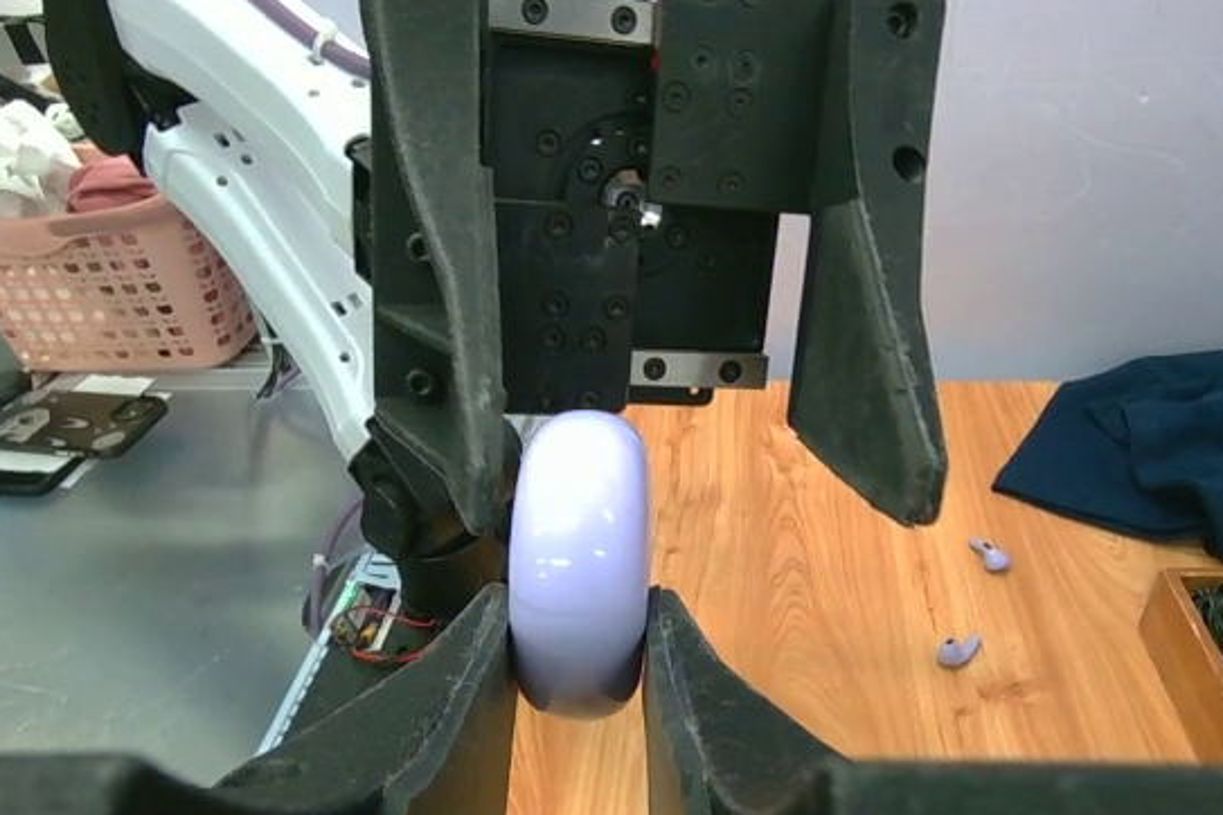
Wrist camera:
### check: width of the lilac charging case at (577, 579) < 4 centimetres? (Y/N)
Y.

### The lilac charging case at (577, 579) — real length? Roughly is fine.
I make the lilac charging case at (577, 579) about 4 centimetres.

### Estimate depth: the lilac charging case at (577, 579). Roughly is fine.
About 12 centimetres.

